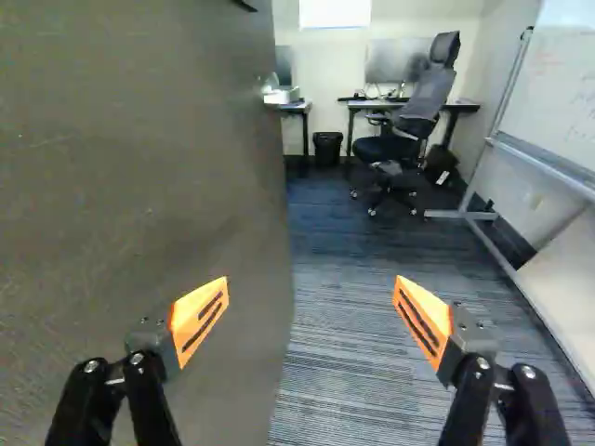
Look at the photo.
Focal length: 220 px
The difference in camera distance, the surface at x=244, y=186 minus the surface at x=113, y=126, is 10.3 inches.
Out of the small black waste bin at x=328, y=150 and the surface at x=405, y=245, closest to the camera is the surface at x=405, y=245.
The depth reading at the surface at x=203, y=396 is 13.4 inches.
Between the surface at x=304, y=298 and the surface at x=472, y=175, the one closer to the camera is the surface at x=304, y=298.
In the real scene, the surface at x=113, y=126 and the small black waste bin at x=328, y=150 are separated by 109.1 inches, point to point.
